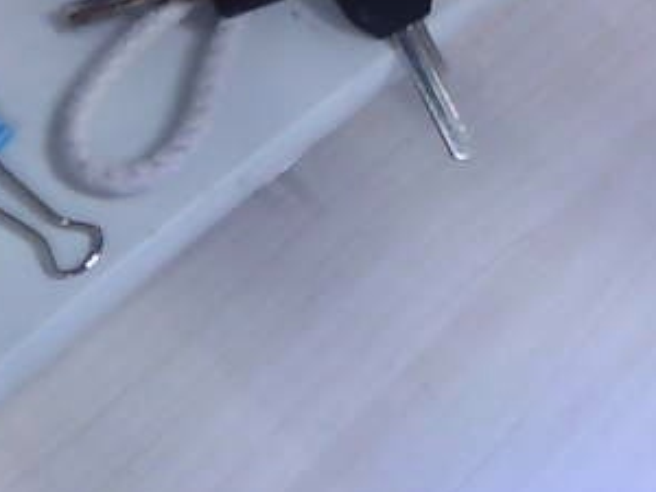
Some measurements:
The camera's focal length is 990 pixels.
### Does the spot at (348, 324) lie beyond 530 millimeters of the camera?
No

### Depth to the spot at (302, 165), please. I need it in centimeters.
The depth is 30.0 centimeters.

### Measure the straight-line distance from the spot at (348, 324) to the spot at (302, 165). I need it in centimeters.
It's about 5.2 centimeters.

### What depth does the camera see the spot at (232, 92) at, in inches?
It's roughly 9.2 inches from the lens.

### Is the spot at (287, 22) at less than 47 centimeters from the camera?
Yes

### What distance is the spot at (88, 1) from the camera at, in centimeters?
Around 23.3 centimeters.

